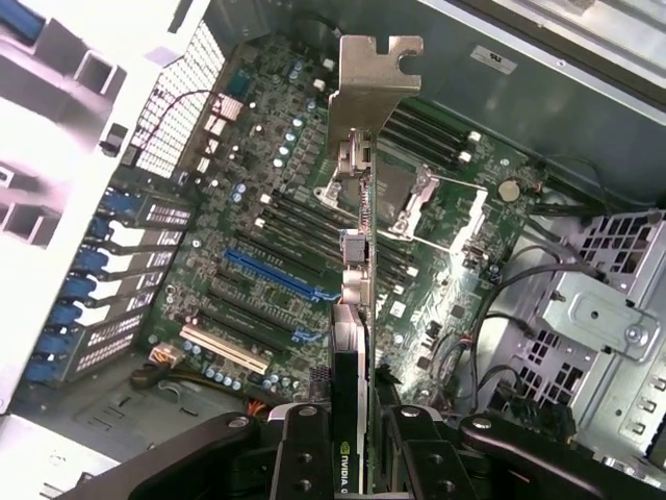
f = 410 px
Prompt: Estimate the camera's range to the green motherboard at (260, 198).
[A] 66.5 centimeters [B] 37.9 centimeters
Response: [B]

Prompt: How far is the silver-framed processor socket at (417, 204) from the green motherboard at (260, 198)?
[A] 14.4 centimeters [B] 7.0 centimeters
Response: [A]

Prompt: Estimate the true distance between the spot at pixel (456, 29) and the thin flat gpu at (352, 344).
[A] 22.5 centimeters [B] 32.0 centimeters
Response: [A]

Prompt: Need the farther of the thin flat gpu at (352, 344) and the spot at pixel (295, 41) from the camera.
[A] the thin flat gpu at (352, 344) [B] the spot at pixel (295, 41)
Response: [B]

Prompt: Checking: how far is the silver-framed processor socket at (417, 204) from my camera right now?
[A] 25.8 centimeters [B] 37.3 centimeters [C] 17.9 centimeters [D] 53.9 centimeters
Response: [B]

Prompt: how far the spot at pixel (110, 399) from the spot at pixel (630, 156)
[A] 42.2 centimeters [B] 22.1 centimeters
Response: [A]

